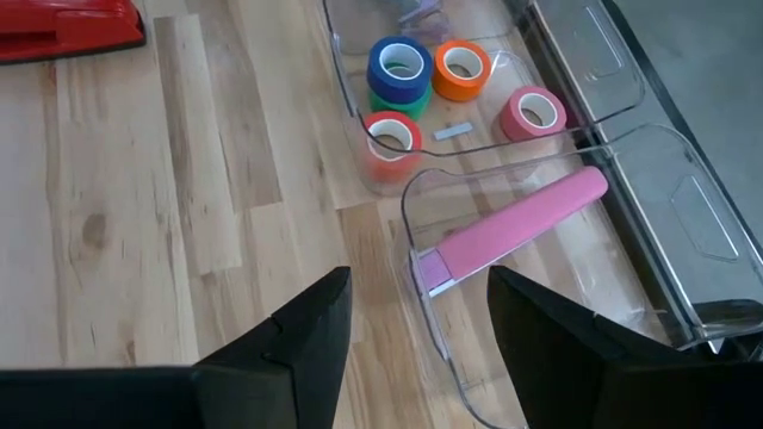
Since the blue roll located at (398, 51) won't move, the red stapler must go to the right in the image to meet it.
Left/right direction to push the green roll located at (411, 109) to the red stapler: left.
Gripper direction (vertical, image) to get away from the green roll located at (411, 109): down.
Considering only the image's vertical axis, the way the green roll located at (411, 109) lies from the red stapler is down.
